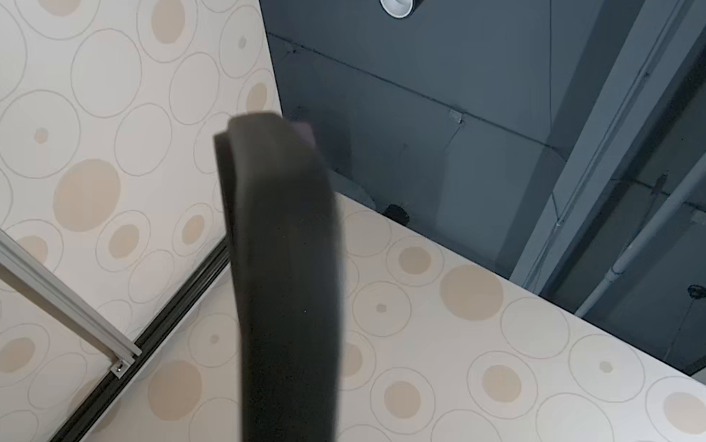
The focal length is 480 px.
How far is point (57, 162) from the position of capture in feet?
1.88

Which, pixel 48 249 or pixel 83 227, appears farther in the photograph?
pixel 83 227

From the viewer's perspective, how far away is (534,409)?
78.7cm

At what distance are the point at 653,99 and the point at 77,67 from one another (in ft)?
8.07

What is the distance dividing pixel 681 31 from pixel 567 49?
63.4 centimetres

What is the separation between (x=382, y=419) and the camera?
2.569 ft

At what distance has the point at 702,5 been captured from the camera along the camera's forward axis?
6.866 ft

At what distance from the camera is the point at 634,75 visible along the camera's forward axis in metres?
2.35

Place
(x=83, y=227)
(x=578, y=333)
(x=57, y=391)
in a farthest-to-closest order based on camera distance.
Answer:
(x=578, y=333) > (x=57, y=391) > (x=83, y=227)

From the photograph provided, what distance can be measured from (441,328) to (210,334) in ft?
1.38

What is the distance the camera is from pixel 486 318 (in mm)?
869

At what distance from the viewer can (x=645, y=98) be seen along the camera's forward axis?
2.42 m

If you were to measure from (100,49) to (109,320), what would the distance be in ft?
1.36

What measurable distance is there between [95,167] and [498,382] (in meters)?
0.69

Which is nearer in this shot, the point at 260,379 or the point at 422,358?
the point at 260,379

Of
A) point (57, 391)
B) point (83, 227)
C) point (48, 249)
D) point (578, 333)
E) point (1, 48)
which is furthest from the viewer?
point (578, 333)

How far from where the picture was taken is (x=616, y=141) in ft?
8.61

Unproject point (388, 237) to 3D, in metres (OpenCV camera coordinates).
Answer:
(0.061, 0.035, 0.969)

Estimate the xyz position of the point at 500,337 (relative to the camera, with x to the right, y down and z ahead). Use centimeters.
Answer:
(23.9, 18.7, 85.2)

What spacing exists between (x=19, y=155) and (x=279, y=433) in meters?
0.62

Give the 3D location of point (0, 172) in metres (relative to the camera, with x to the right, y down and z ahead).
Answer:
(-0.414, -0.054, 0.511)

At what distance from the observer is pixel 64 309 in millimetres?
632

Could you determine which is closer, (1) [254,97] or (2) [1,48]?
(2) [1,48]
